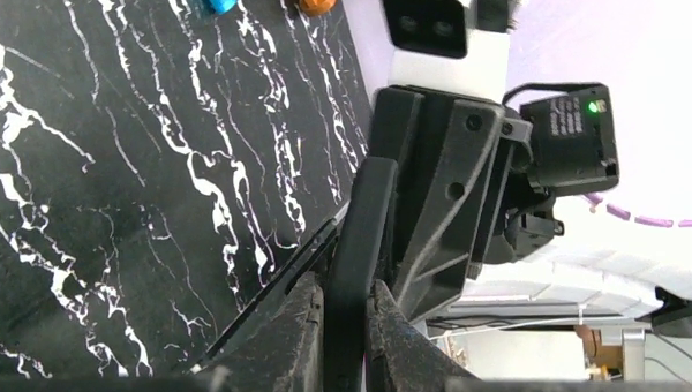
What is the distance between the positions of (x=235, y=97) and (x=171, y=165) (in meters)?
0.106

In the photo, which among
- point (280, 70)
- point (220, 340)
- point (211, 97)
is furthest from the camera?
point (280, 70)

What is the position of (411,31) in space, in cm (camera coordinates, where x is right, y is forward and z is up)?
(3.2, 25.0, 8.0)

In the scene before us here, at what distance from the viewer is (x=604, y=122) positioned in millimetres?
293

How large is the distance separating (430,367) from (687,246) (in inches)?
16.63

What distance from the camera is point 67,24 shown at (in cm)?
30.0

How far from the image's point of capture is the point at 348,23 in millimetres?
696

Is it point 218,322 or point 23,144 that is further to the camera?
point 218,322

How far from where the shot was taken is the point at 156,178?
34.4 cm

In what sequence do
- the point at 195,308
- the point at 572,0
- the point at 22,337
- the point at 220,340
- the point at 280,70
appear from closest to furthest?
the point at 22,337 → the point at 195,308 → the point at 220,340 → the point at 280,70 → the point at 572,0

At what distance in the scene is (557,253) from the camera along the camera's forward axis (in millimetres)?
420

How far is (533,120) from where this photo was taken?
307mm

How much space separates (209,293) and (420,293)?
196 millimetres

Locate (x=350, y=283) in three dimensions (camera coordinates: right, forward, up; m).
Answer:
(0.001, 0.132, -0.023)

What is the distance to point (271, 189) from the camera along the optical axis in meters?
0.470

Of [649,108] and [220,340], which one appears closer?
[220,340]

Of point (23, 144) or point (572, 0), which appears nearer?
point (23, 144)

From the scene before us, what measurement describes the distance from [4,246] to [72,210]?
0.141 ft

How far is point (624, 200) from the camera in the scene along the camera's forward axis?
2.292ft

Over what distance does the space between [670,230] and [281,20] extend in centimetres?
41.3

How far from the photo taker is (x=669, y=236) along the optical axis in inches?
15.87

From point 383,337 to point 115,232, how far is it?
26.2cm

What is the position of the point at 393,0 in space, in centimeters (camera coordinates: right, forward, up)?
(2.2, 23.6, 9.0)
